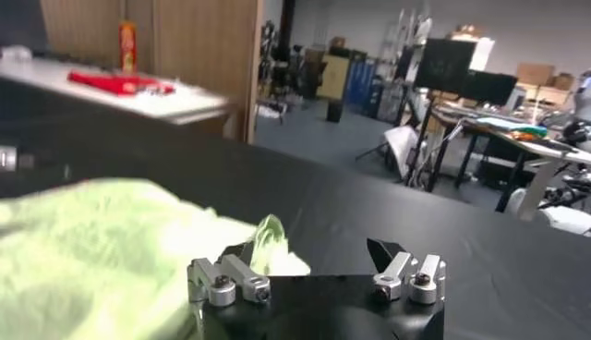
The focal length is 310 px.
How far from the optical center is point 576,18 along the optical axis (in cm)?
559.8

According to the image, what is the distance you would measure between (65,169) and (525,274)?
2.041 ft

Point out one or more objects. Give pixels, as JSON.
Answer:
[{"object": "shirt", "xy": [93, 244]}]

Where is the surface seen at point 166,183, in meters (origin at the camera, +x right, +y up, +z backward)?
(-0.189, -0.012, -0.438)

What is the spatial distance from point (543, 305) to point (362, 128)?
4.936m

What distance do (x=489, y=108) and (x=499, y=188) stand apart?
0.922 meters

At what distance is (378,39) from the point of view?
696.0 centimetres

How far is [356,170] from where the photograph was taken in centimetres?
310.0

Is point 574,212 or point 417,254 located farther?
point 574,212

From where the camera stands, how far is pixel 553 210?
217.4 centimetres

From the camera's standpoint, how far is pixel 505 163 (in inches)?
132.03

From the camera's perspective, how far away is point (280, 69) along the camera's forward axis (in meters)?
6.436

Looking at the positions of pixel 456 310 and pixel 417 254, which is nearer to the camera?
pixel 456 310

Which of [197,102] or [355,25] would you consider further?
[355,25]

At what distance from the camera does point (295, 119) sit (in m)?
4.841

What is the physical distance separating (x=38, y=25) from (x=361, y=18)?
6878mm

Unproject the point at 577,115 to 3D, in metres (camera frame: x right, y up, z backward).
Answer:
(1.996, 0.429, -2.147)

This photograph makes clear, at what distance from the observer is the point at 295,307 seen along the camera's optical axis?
0.471 feet
